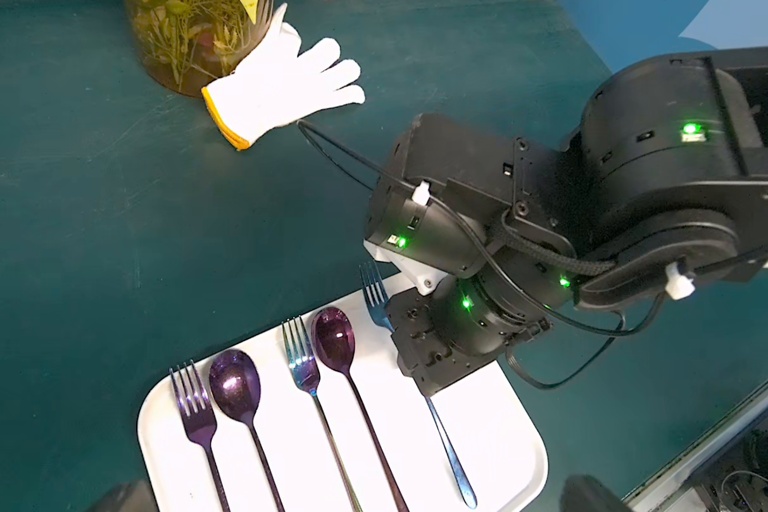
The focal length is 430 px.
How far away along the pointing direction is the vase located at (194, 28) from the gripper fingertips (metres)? 0.379 meters.
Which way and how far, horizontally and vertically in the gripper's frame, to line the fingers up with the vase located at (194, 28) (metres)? 0.153 meters to the left, then 0.073 meters up.
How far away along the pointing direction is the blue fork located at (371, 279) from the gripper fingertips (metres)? 0.297 meters.
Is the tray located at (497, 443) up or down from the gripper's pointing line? Down.
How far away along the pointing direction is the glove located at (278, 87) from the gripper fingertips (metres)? 0.429 meters.
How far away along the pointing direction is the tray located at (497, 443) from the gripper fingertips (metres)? 0.206 meters.
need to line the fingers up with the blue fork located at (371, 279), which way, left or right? Right.
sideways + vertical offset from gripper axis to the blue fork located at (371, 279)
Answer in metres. 0.014 meters to the right, then 0.135 meters down.
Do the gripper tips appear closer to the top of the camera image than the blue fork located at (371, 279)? No.
